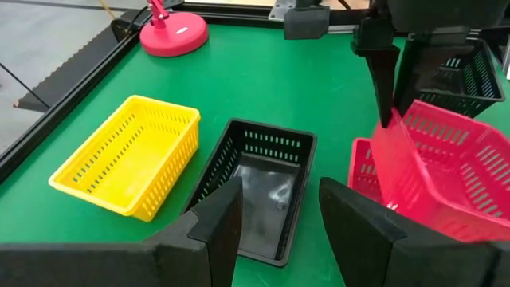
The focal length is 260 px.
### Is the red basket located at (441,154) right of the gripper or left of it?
right

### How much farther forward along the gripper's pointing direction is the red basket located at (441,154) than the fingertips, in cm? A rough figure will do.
15 cm

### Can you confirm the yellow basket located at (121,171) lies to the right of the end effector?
no

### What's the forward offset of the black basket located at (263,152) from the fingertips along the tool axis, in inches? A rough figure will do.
9 in

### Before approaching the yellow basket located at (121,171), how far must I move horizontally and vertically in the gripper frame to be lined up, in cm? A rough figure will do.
19 cm left, 10 cm down

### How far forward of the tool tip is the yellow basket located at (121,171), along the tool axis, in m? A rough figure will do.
0.22 m

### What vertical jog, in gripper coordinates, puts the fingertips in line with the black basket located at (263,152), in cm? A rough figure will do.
7 cm down

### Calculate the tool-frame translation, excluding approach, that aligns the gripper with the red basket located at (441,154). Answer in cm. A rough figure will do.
18 cm right, 4 cm down

